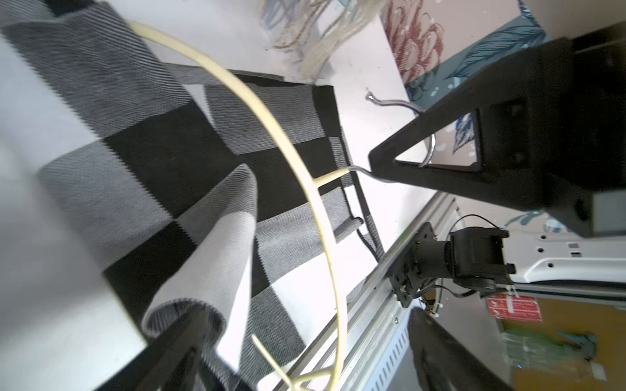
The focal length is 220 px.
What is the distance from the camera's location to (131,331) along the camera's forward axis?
0.168 meters

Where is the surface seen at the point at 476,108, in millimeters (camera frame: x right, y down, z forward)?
(81, -37, 106)

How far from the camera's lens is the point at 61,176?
0.142 metres

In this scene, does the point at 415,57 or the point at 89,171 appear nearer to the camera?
the point at 89,171

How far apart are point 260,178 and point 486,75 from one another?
8.24 inches

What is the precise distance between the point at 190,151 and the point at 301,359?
0.243 meters

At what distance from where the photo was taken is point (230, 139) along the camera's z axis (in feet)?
0.791

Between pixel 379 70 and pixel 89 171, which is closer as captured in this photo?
pixel 89 171

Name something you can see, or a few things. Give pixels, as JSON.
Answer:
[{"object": "hanger", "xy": [325, 216]}]

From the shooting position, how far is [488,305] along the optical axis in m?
0.630

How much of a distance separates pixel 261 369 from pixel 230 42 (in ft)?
1.143

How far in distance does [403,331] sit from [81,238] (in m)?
0.437

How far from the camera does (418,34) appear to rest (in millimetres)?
591

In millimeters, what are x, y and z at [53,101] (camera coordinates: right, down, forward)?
(-170, -56, 146)

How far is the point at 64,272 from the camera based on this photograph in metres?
0.153

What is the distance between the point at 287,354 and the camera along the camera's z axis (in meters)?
0.237

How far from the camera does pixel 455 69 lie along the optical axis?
22.06 inches

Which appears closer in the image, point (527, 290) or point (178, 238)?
point (178, 238)
